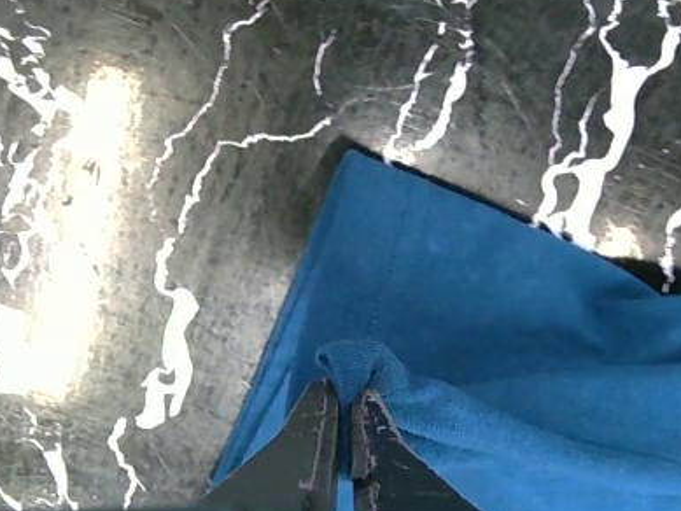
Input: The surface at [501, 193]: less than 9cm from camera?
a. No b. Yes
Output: a
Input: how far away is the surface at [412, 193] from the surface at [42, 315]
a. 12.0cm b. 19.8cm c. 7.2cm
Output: a
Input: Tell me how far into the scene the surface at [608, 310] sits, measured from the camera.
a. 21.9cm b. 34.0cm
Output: a
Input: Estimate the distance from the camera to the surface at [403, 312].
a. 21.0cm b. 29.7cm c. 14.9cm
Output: a
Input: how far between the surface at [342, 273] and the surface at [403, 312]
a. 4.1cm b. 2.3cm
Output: b
